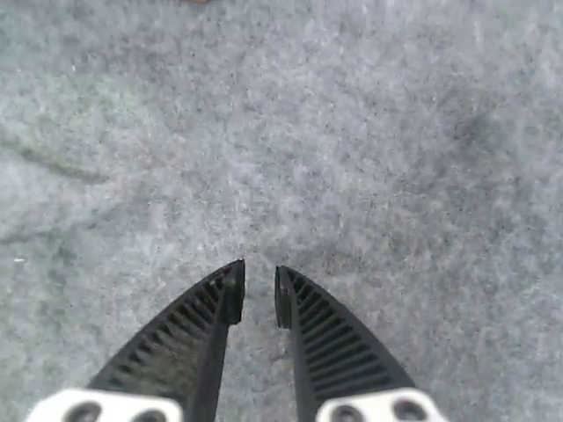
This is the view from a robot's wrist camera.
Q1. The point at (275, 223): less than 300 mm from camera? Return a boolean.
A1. True

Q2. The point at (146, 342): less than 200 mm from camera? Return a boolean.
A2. True

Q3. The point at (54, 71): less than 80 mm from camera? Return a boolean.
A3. False

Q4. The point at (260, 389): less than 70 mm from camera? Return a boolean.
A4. False

